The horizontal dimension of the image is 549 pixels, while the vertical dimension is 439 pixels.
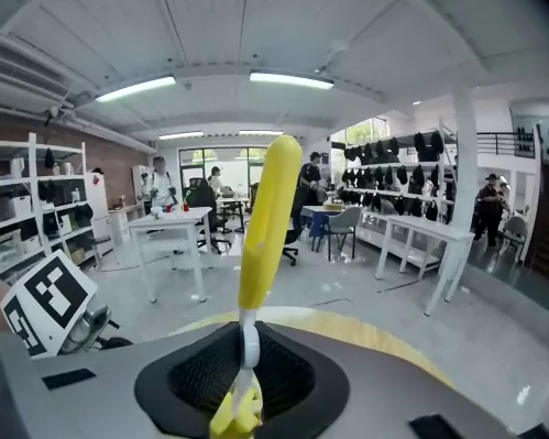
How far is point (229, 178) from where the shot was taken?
5.143 metres

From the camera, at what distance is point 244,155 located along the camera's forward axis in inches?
201.64

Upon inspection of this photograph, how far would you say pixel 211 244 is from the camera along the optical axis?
8.702ft

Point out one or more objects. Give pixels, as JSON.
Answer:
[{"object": "yellow brush", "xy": [265, 211]}]

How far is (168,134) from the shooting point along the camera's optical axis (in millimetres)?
3661

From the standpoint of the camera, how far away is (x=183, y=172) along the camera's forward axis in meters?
4.683

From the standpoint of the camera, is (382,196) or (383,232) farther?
(383,232)

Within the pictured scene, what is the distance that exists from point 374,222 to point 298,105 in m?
3.101

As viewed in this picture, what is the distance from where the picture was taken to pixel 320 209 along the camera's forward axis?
2634 millimetres

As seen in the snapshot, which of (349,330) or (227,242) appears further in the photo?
(227,242)

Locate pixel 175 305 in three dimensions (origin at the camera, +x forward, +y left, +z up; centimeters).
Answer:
(126.1, 91.8, -79.4)

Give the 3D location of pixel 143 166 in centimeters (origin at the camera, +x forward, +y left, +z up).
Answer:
(399.6, 377.6, 168.4)

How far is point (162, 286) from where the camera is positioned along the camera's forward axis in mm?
1504

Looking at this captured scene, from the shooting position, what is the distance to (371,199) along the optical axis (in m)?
2.810

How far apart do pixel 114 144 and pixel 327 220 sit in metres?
5.133

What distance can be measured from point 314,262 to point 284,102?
10.847 ft

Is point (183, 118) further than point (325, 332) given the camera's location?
Yes

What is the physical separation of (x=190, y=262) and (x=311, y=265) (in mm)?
1649
